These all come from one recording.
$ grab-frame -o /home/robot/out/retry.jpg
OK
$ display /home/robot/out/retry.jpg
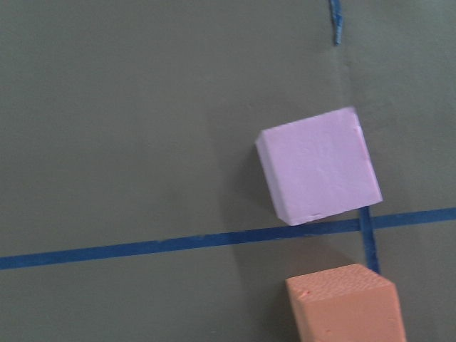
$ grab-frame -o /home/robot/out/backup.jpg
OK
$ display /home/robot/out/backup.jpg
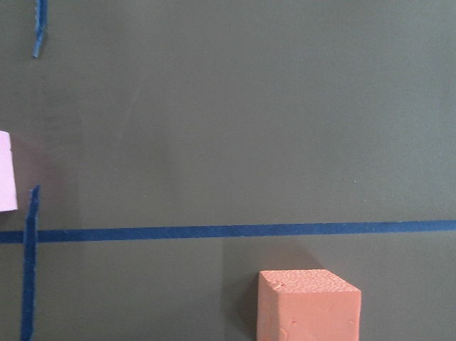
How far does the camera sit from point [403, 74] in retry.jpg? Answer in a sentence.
Looking through the camera, point [403, 74] in retry.jpg is about 266 millimetres away.

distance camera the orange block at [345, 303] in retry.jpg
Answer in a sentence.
From where the picture was taken, the orange block at [345, 303] in retry.jpg is about 202 millimetres away.

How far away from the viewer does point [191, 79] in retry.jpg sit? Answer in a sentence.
The camera's distance to point [191, 79] in retry.jpg comes out to 266 millimetres.

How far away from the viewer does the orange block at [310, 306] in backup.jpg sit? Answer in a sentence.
The depth at the orange block at [310, 306] in backup.jpg is 218 millimetres.

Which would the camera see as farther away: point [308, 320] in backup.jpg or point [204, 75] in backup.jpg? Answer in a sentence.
Between point [204, 75] in backup.jpg and point [308, 320] in backup.jpg, the one that lies farther from the camera is point [204, 75] in backup.jpg.

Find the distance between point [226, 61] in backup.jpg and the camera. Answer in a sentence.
The z-distance from the camera to point [226, 61] in backup.jpg is 284 millimetres.

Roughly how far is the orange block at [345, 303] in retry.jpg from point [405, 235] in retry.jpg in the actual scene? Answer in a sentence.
In the real scene, the orange block at [345, 303] in retry.jpg and point [405, 235] in retry.jpg are separated by 95 millimetres, point to point.

